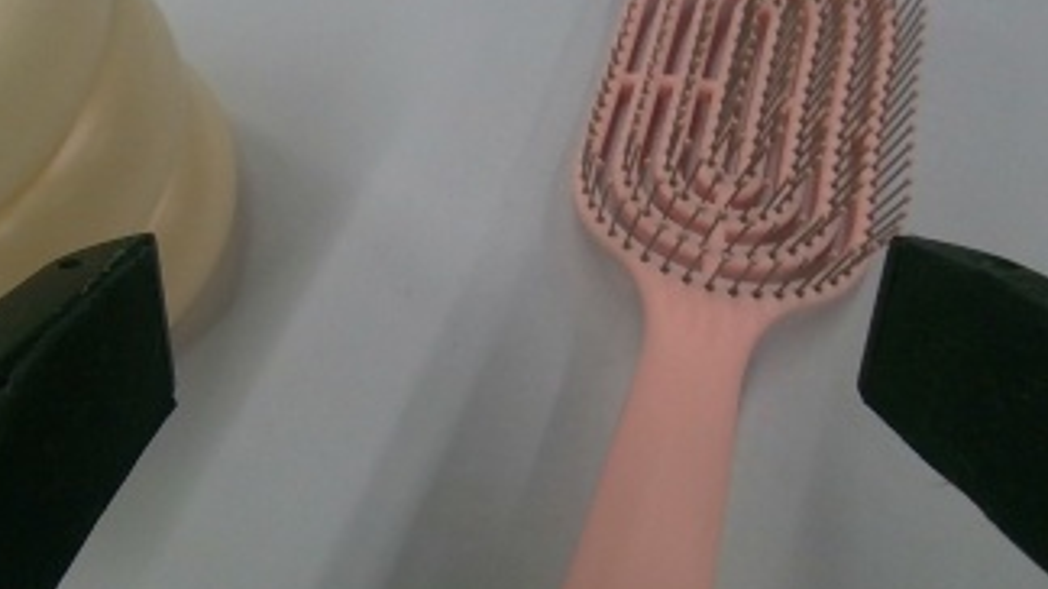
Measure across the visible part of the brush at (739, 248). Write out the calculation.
Actual size: about 6.0 cm
Edge pixels: (596, 235), (867, 260)
Size in pixels = sqrt((867 - 596)^2 + (260 - 235)^2) = 272 px
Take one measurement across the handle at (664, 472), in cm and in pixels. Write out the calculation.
Actual size: about 2.2 cm
Edge pixels: (610, 459), (726, 488)
Size in pixels = sqrt((726 - 610)^2 + (488 - 459)^2) = 120 px
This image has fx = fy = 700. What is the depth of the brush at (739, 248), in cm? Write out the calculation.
Distance = focal length * actual size / size in pixels = 700 * 6.0 / 272 = 15.4 cm
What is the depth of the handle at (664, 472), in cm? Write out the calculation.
Distance = focal length * actual size / size in pixels = 700 * 2.2 / 120 = 12.8 cm
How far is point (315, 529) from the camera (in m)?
0.158
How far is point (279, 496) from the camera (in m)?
0.161
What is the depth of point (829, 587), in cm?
14.3
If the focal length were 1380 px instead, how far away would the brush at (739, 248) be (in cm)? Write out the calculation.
Distance = focal length * actual size / size in pixels = 1380 * 6.0 / 272 = 30.4 cm
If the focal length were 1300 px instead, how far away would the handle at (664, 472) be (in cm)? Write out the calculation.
Distance = focal length * actual size / size in pixels = 1300 * 2.2 / 120 = 23.8 cm
